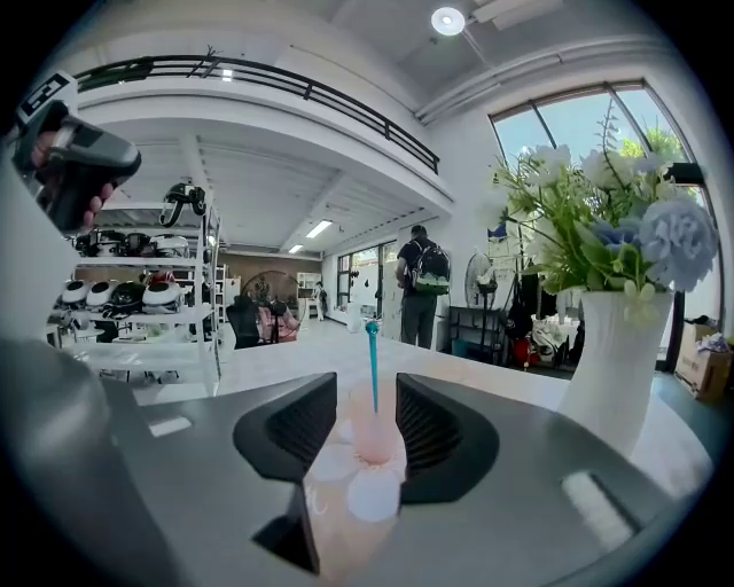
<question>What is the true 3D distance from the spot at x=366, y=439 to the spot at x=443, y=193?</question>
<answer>3224 mm.</answer>
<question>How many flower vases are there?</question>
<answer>One</answer>
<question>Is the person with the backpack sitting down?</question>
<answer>No, the person with the backpack is standing.</answer>
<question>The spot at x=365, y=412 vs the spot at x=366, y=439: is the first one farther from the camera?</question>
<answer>Yes.</answer>
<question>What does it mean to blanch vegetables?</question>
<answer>Boil briefly, then cool in ice water</answer>
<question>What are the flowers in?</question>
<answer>The flowers are in a white vase.</answer>
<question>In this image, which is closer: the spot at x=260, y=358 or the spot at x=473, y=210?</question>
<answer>The spot at x=260, y=358.</answer>
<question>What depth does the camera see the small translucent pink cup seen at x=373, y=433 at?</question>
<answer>229 mm.</answer>
